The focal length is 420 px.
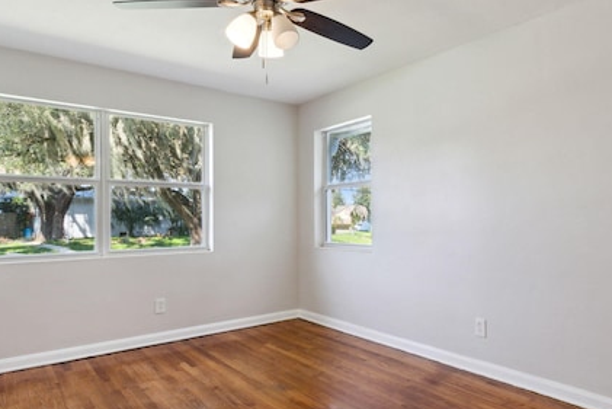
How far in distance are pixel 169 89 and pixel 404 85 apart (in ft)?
7.34

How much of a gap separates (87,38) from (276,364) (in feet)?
9.19

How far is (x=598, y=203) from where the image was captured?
2319mm

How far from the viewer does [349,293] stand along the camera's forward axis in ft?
13.7

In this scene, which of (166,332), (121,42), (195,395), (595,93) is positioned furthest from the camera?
(166,332)

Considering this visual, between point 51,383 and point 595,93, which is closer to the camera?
point 595,93

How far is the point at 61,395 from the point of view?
2.91 metres

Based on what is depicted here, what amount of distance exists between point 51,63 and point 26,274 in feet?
5.57

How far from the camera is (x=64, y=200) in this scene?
3789mm

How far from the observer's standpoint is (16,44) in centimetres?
347

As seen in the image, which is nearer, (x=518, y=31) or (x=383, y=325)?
(x=518, y=31)

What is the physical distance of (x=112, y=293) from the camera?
3.88 m

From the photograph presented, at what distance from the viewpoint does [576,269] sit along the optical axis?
2.41m

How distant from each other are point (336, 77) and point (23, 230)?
9.52 ft

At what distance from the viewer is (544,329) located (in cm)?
255

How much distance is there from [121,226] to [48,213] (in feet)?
1.80

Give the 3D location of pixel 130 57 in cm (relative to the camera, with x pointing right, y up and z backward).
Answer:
(-140, 119, -365)

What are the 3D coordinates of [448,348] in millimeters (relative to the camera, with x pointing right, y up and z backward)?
(1131, -1137, -3166)

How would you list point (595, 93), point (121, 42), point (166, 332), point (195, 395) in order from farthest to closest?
point (166, 332) > point (121, 42) > point (195, 395) > point (595, 93)

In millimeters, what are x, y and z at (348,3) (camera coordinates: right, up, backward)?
(271, 1217, -2577)

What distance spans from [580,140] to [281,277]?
334 centimetres

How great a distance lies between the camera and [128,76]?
159 inches

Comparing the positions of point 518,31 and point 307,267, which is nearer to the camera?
point 518,31
